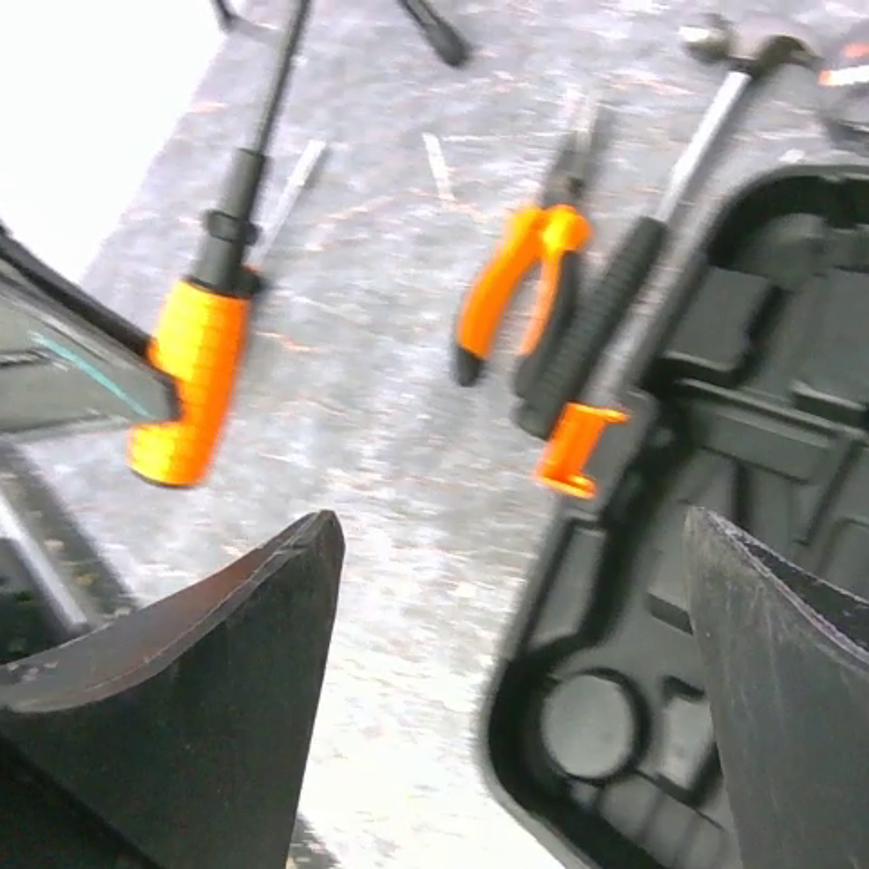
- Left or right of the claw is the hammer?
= right
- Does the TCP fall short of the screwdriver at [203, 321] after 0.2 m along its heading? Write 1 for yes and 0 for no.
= 0
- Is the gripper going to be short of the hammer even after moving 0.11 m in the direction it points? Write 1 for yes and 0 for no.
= 1
